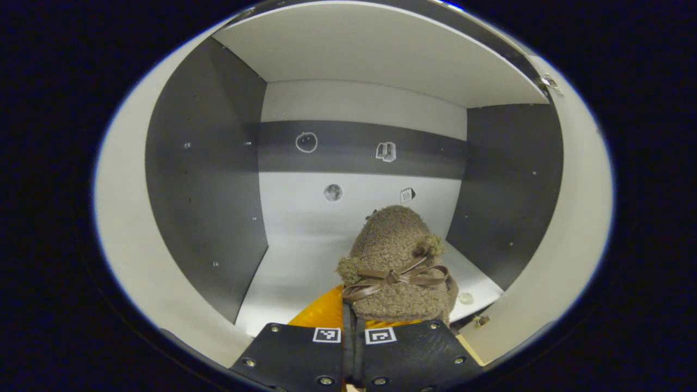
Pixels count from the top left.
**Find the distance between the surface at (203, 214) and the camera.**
It's 15.3 centimeters away.

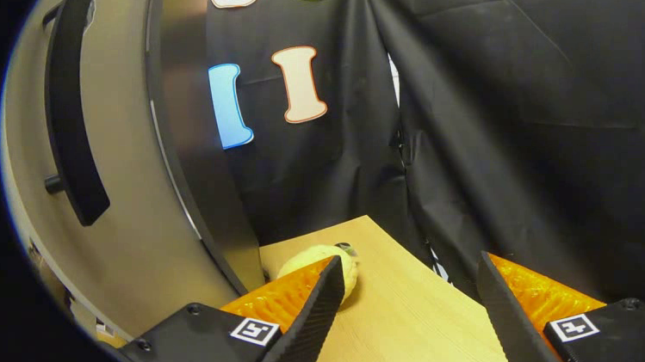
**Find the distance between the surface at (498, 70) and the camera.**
It's 50.4 centimeters away.

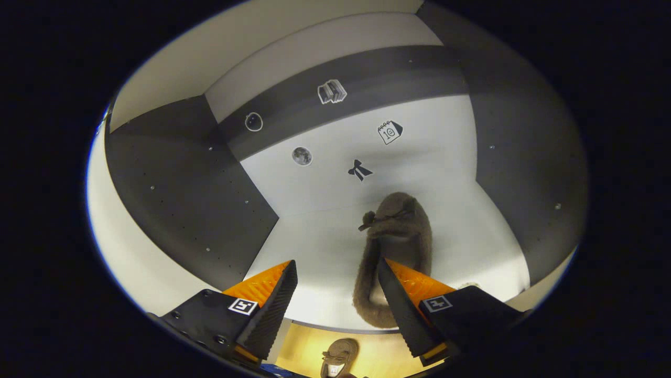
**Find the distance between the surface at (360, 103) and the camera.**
It's 23.7 centimeters away.

